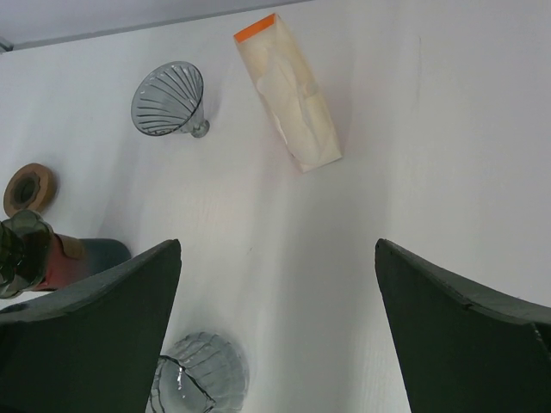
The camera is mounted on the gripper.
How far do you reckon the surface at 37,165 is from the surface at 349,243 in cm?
My estimate is 53.1cm.

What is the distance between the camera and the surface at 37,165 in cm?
The camera is 56.2cm from the surface at 37,165.

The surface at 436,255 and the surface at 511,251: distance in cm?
Around 7.0cm.

